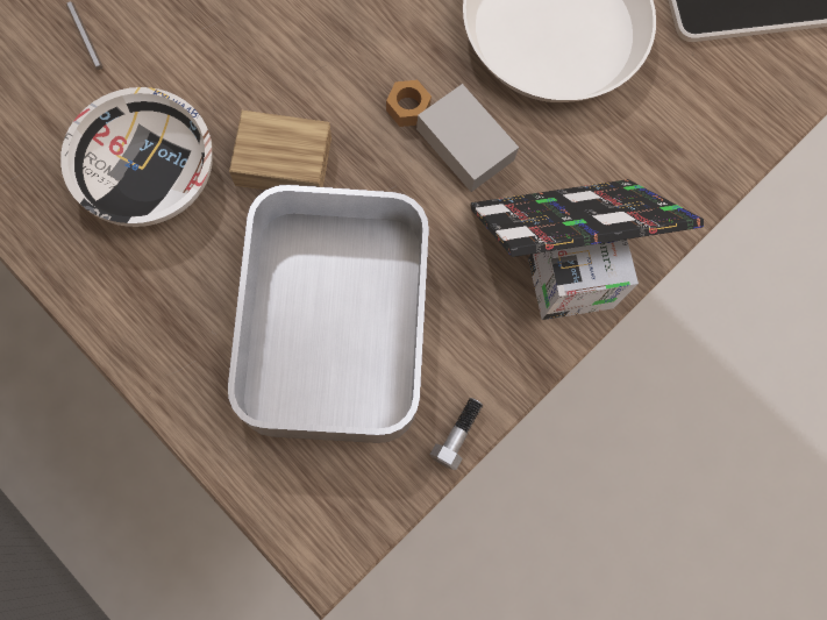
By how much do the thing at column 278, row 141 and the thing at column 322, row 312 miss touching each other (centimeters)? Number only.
1.0
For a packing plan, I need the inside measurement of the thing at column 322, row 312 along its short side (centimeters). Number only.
10.0
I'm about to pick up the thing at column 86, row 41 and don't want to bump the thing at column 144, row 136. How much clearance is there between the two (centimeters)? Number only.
4.1
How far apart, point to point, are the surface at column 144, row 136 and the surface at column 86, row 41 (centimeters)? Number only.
8.1
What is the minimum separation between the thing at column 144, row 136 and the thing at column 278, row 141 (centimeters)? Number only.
1.1
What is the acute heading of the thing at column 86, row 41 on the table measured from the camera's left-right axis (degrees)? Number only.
63
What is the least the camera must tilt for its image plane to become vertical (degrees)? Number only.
75
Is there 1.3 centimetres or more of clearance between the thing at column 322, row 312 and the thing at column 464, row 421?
yes
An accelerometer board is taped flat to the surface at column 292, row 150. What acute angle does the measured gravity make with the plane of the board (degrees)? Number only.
90
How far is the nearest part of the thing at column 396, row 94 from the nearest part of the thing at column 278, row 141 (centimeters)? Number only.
4.1
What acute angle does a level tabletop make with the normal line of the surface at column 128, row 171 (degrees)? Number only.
90
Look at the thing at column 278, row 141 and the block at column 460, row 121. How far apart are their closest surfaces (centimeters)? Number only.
5.6
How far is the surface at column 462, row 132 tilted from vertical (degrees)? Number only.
90
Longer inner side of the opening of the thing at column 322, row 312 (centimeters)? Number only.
13.7
